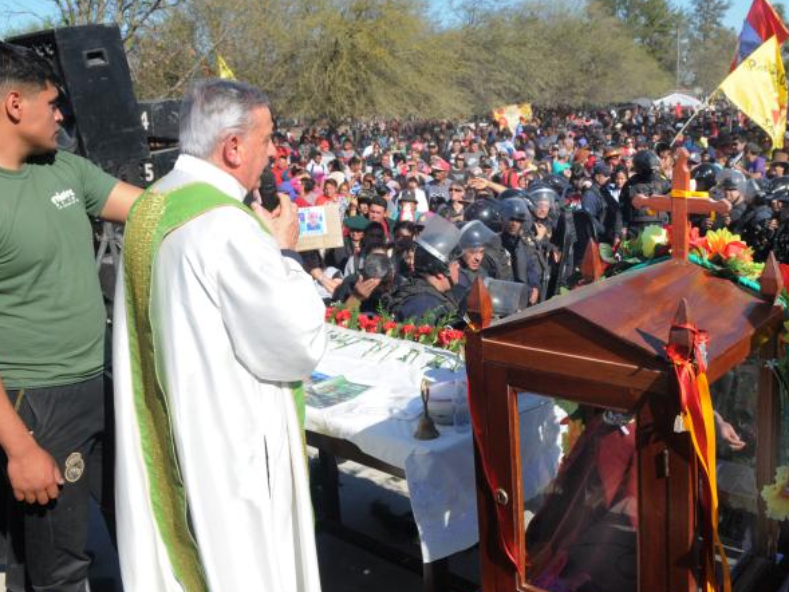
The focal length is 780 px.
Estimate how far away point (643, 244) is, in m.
2.602
